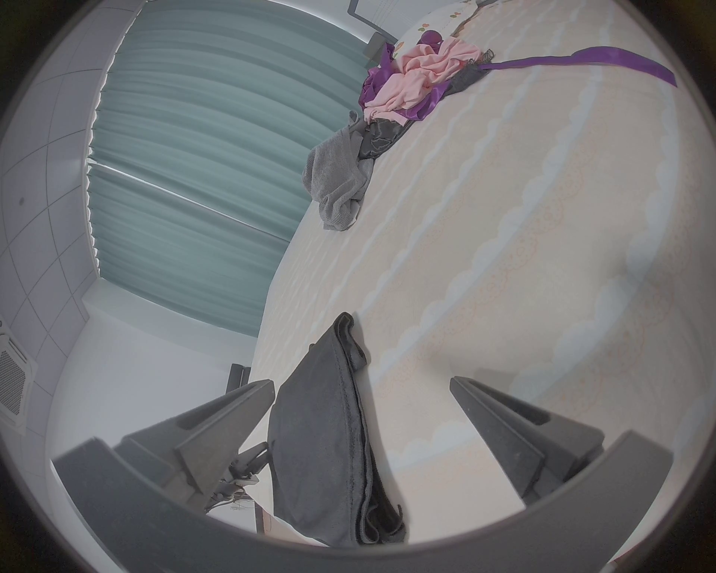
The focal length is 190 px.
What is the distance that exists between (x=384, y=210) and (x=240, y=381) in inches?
103.06

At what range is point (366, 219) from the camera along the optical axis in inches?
11.97

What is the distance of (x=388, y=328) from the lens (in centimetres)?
17.7

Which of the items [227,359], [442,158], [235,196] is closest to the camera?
[442,158]

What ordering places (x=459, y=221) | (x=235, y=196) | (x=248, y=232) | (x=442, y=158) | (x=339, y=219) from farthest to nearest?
(x=248, y=232)
(x=235, y=196)
(x=339, y=219)
(x=442, y=158)
(x=459, y=221)

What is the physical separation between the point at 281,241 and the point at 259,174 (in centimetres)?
62.2

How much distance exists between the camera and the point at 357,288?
0.25 metres

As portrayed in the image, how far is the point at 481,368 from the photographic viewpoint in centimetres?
9.4

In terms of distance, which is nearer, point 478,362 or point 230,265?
point 478,362

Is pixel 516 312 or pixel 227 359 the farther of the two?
pixel 227 359

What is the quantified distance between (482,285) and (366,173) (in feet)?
1.16

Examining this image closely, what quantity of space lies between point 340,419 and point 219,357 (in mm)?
2625

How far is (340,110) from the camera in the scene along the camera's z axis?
1.08 m

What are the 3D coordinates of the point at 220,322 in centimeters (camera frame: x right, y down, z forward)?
(-182.1, 47.2, 221.7)

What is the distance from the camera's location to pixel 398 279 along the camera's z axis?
0.613ft

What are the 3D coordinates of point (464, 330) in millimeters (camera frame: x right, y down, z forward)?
(68, 28, 113)

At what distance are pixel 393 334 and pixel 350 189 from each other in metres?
0.29

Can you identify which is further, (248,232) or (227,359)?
(227,359)

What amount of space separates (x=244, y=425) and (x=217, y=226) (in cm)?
193.6

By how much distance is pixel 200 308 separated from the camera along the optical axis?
2.00 m

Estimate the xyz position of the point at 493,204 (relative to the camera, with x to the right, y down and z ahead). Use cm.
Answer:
(10.0, -6.1, 11.8)

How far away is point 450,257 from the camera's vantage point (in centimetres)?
14.1

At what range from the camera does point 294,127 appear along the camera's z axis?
1.10 meters
